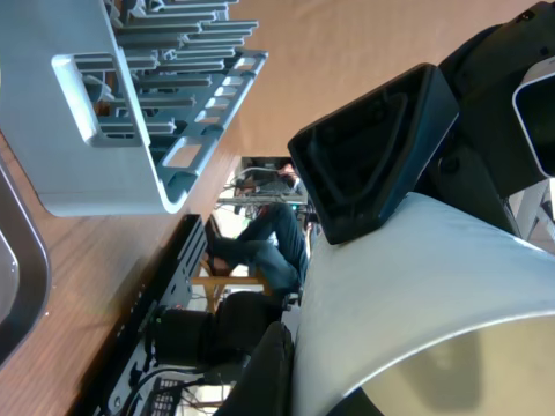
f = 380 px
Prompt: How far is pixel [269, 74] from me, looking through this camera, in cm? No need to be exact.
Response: 79 centimeters

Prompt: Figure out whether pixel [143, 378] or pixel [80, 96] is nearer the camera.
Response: pixel [80, 96]

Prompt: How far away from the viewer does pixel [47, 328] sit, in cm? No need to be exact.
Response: 31 centimeters

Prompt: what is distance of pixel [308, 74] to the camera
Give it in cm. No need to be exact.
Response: 78 centimeters

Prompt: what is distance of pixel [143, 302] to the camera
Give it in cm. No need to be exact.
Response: 45 centimeters

